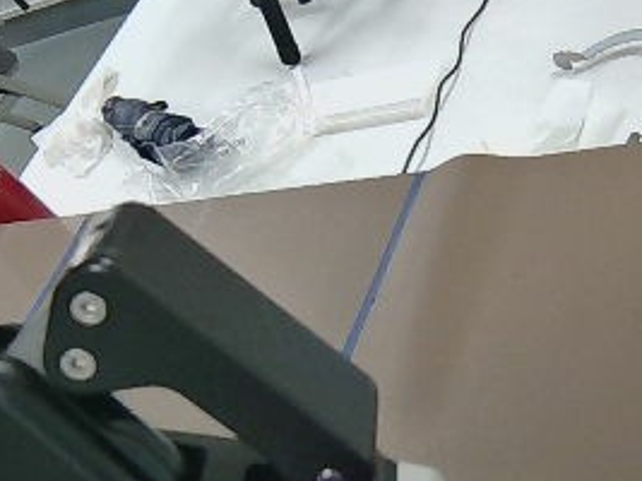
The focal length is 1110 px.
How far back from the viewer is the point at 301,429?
0.203 metres

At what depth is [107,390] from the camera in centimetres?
20.3

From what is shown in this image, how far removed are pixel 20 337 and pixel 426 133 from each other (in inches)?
36.35

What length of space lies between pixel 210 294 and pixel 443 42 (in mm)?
1022

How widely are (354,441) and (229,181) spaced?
102.0 centimetres

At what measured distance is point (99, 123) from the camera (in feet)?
4.874

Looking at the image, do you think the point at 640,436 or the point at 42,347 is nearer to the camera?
the point at 42,347

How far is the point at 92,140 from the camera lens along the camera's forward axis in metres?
1.476

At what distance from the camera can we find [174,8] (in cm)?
162.1

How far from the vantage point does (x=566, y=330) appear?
0.698 meters

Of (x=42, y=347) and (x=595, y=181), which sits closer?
(x=42, y=347)

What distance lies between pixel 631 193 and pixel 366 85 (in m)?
0.518

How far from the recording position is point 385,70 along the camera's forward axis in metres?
1.219

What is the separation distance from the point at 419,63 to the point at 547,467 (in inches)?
25.19

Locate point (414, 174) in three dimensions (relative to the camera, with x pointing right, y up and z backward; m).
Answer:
(0.075, 0.053, -0.892)

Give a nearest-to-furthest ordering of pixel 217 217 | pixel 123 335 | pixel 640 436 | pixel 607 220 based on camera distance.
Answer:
1. pixel 123 335
2. pixel 640 436
3. pixel 607 220
4. pixel 217 217

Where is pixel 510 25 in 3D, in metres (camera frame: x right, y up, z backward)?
(0.195, 0.220, -1.146)

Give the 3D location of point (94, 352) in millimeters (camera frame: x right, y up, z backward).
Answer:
(-40, -20, -200)

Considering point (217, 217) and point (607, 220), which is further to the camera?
point (217, 217)

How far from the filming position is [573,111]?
1004 mm

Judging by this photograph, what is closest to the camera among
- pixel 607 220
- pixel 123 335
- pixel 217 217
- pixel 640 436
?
pixel 123 335

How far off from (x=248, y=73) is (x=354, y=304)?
2.012ft

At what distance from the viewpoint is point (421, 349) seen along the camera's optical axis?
2.492ft
